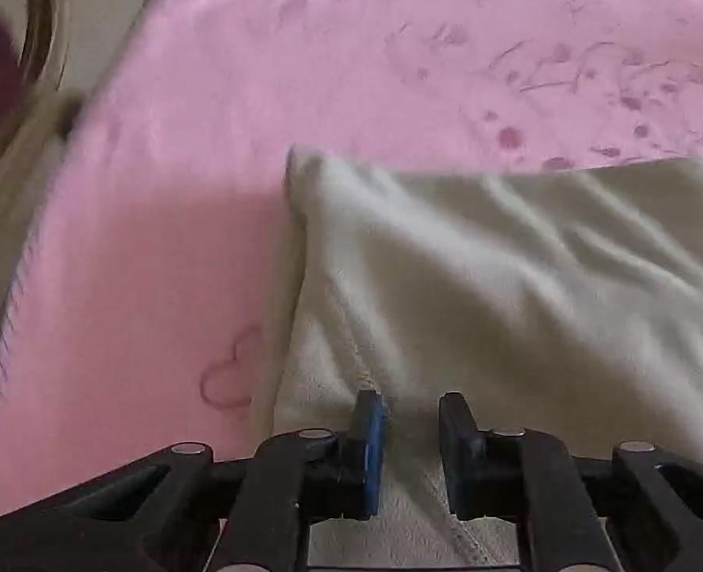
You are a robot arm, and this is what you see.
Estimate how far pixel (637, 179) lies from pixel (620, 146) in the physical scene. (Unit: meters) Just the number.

0.080

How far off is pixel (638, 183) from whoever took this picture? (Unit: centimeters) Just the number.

21.5

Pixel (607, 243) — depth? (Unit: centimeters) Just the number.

19.5

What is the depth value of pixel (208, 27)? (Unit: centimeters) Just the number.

33.2

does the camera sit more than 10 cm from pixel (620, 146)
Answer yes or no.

Yes.

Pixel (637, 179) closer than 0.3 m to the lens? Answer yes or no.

Yes.

